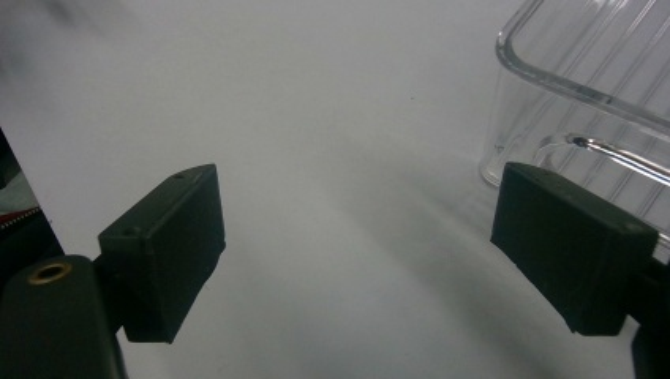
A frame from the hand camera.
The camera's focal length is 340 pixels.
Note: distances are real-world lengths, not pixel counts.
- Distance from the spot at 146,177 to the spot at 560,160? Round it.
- approximately 0.21 m
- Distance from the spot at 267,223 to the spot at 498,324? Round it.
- approximately 0.10 m
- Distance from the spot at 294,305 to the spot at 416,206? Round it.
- approximately 0.07 m
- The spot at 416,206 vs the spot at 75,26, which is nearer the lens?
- the spot at 416,206
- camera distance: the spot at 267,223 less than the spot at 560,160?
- no
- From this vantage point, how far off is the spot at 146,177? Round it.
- approximately 0.20 m
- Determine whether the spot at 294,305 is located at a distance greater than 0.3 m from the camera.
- no
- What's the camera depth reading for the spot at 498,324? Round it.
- approximately 0.12 m
